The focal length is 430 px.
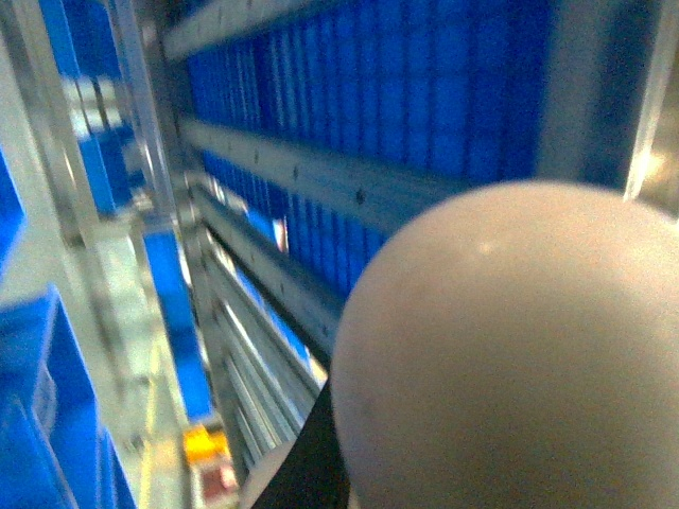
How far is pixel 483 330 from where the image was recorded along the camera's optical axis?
6.1 cm

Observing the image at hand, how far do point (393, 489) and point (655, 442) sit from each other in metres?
0.037

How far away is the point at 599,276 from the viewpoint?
2.40 inches

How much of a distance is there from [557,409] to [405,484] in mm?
26

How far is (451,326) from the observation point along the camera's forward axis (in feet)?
0.208

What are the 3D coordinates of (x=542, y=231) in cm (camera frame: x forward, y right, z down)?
(6.7, 3.0, -0.5)

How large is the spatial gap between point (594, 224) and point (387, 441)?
4.7cm

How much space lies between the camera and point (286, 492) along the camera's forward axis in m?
0.067

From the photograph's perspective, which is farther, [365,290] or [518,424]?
[365,290]

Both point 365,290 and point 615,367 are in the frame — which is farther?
point 365,290

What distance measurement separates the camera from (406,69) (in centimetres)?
30.2

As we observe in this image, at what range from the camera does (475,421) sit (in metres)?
0.060

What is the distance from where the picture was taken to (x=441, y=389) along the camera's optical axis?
0.205ft

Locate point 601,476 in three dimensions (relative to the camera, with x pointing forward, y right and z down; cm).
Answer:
(5.6, 3.3, 2.8)

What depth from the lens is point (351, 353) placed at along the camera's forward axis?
7.8cm

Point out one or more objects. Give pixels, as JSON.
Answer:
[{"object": "smooth plastic tray", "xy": [80, 424]}]
